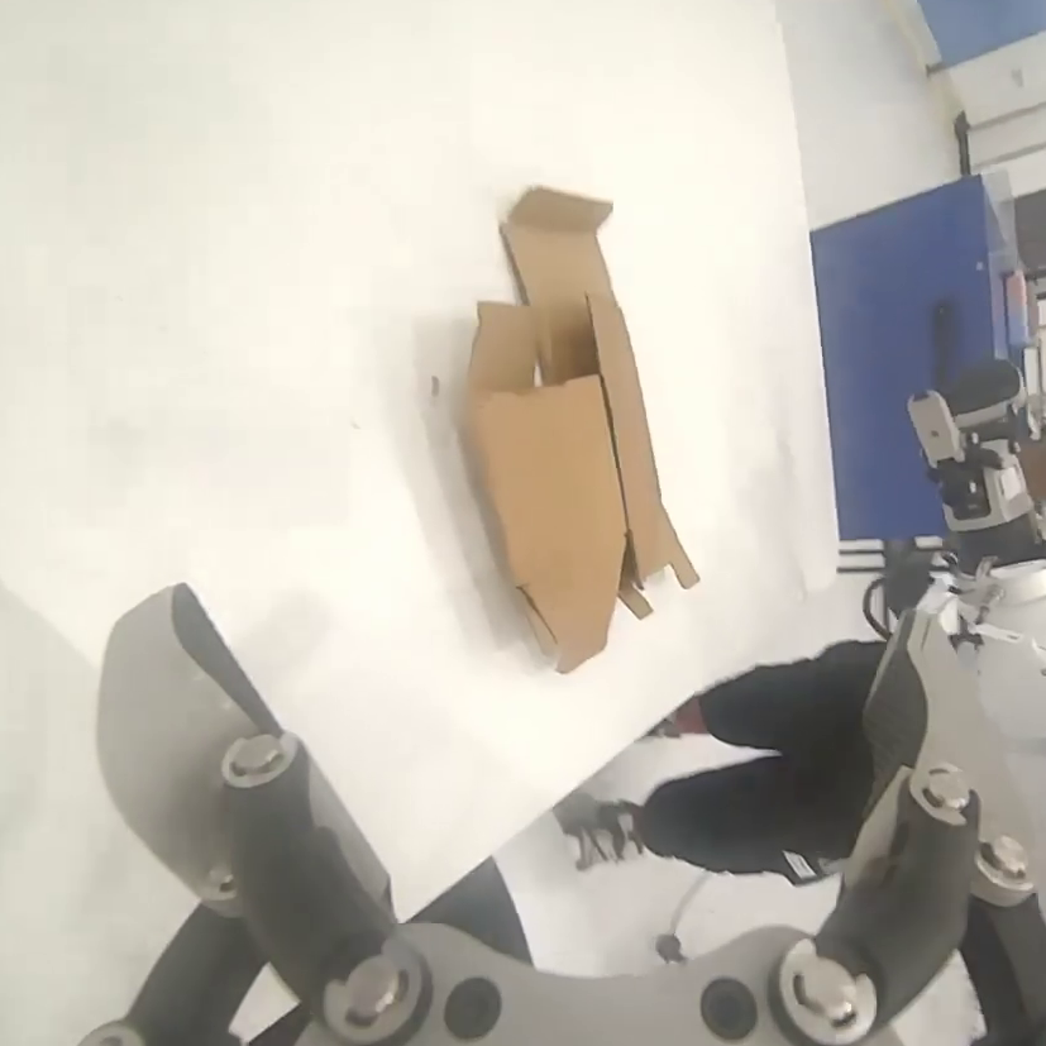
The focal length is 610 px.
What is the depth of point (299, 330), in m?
0.211
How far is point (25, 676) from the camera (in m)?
0.151
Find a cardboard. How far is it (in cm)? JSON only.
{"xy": [558, 420], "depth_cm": 27.0}
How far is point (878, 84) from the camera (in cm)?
336.6
